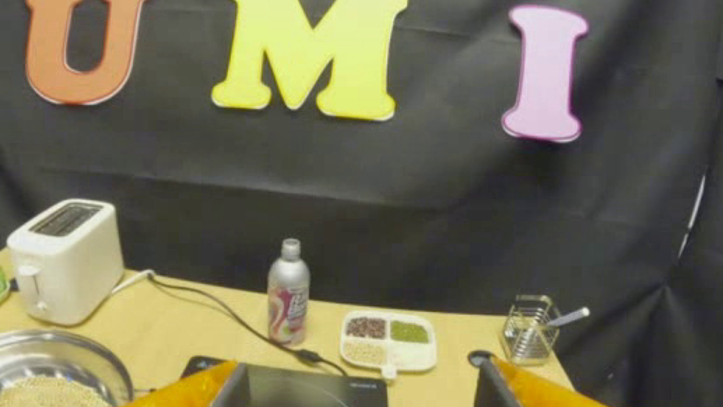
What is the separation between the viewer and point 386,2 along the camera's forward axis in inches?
31.25

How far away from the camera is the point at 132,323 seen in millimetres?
685

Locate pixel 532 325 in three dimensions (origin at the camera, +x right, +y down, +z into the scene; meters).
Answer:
(0.274, 0.223, 0.669)

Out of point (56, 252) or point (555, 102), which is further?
point (555, 102)

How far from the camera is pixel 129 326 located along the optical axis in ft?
2.22

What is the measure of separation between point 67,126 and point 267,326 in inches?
25.51

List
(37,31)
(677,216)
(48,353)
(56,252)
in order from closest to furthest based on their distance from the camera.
(48,353) < (56,252) < (37,31) < (677,216)

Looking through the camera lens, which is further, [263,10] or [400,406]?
[263,10]

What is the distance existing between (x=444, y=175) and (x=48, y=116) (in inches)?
34.46

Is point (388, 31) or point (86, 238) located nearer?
point (86, 238)

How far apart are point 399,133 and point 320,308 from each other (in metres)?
0.41

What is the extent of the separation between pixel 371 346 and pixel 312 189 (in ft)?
1.20

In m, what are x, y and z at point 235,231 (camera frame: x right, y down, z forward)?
(-0.262, 0.067, 0.919)

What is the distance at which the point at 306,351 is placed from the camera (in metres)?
0.67

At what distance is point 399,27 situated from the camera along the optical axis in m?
0.81

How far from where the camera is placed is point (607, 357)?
992 mm

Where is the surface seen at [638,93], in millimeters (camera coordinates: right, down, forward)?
(594, -267, 813)

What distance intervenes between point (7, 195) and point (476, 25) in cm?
115.7

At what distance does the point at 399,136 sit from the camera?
863 millimetres

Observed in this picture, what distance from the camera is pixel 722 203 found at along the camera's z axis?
2.540 feet

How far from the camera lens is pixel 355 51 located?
820mm

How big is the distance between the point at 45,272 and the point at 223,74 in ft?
1.72

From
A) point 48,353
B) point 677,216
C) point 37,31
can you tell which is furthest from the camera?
point 677,216
